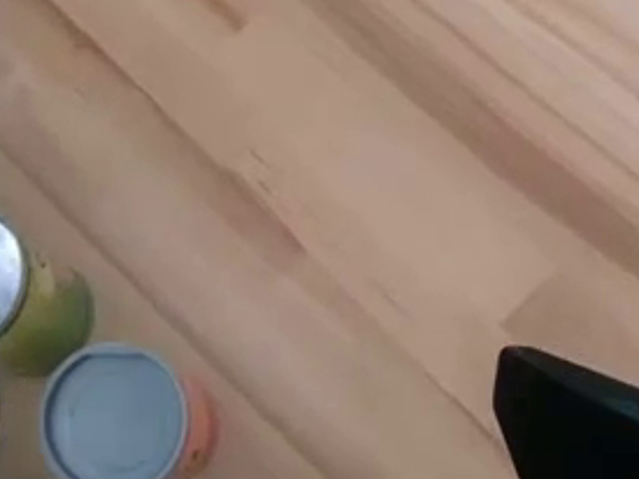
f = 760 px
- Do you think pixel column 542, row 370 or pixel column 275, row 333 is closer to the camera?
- pixel column 542, row 370
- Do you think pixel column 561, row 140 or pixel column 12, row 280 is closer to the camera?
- pixel column 12, row 280
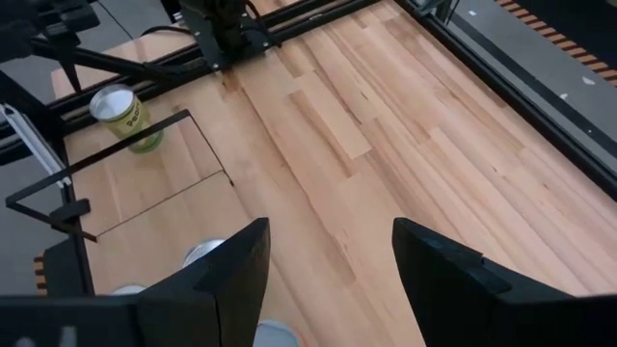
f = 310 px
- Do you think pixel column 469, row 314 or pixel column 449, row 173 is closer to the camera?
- pixel column 469, row 314
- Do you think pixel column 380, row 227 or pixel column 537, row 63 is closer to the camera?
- pixel column 380, row 227
